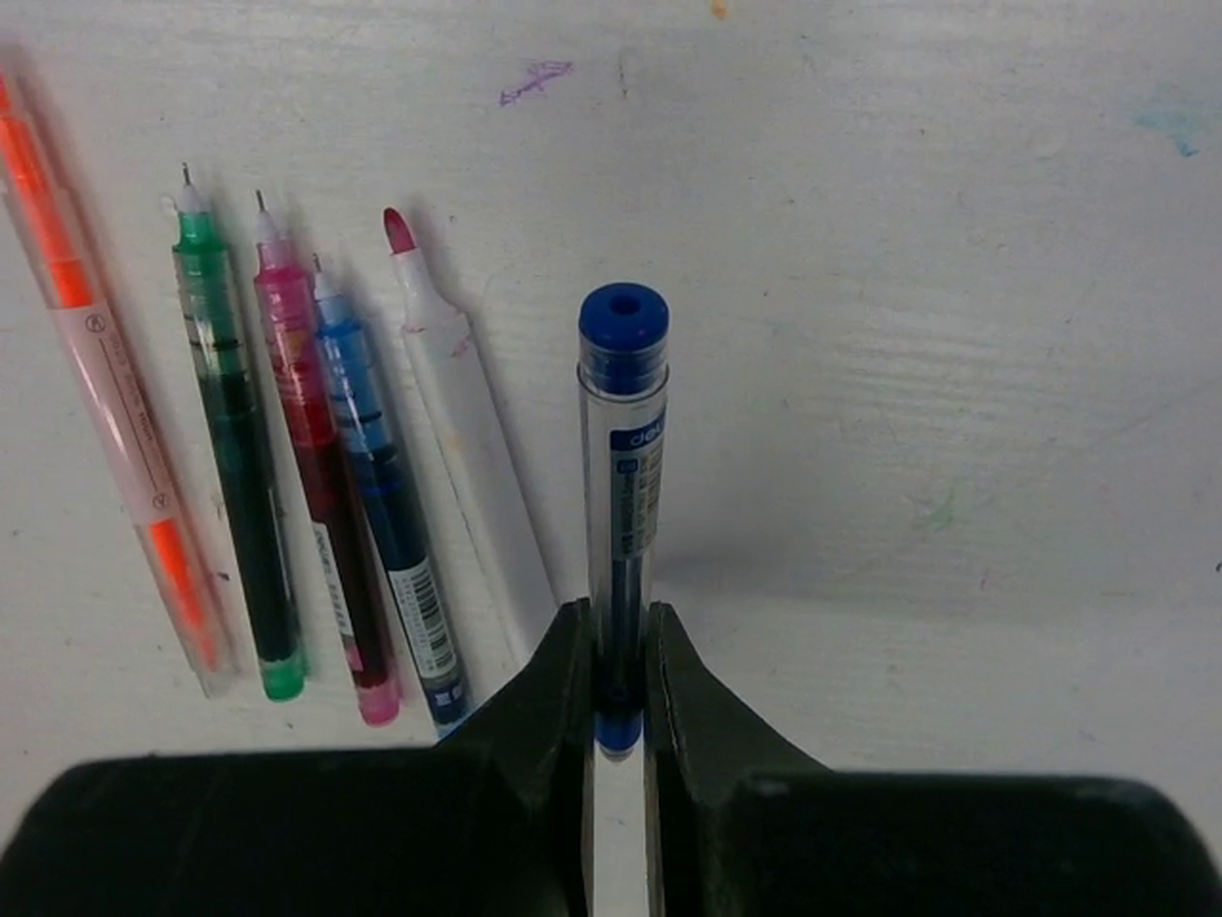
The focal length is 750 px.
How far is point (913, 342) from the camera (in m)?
0.133
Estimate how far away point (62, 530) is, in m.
0.179
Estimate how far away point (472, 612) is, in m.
0.174
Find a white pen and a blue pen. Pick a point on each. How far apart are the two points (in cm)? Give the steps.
White pen: at (443, 354), depth ≈ 13.7 cm
Blue pen: at (379, 469), depth ≈ 15.1 cm
Difference in the image plane ≈ 2.7 cm
Depth difference = 15.1 − 13.7 = 1.4 cm
Total distance = √(difference in the image plane² + depth difference²) = √(2.7² + 1.4²) = 3.0 cm
